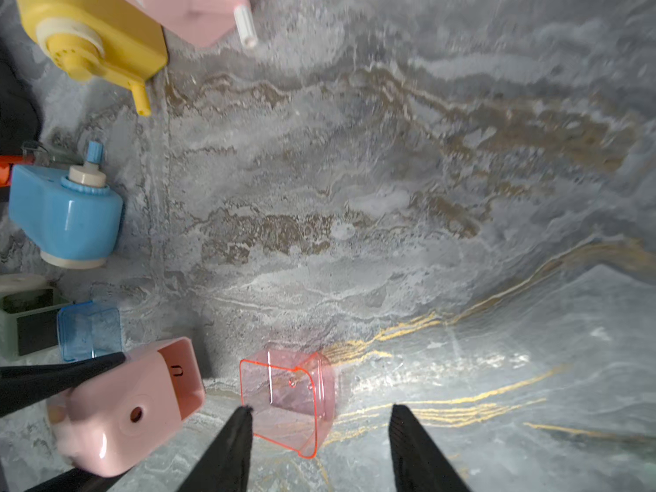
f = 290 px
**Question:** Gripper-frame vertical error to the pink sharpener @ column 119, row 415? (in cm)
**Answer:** down: 6.4

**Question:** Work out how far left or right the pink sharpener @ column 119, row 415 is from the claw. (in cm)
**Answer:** left: 11.9

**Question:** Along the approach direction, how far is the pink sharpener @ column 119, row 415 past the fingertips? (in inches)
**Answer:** 2.0

